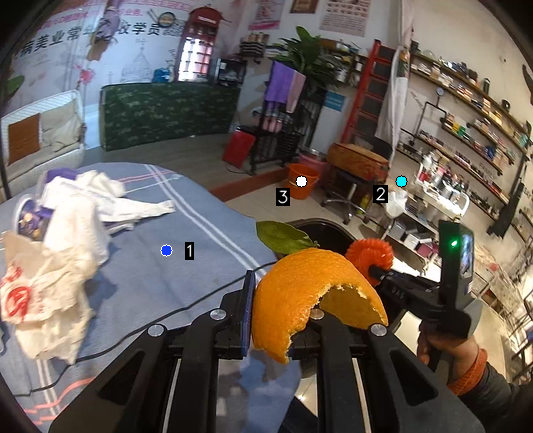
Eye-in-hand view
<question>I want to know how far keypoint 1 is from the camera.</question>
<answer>23.4 cm</answer>
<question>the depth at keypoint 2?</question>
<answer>177.1 cm</answer>
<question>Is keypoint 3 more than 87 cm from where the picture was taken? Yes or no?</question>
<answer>yes</answer>
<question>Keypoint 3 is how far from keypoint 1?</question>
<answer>162.8 cm</answer>
